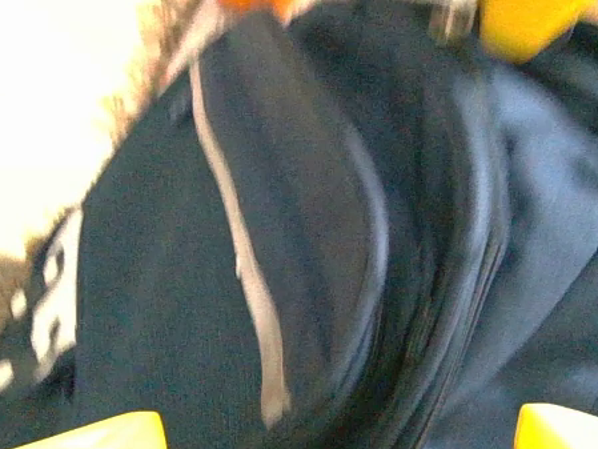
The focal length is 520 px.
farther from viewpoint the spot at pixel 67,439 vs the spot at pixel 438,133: The spot at pixel 438,133.
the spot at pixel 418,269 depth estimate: 13.3 centimetres.
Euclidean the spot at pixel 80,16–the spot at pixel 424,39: 51.8 centimetres.
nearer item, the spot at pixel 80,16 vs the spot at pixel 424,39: The spot at pixel 424,39.
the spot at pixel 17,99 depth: 52.7 centimetres.
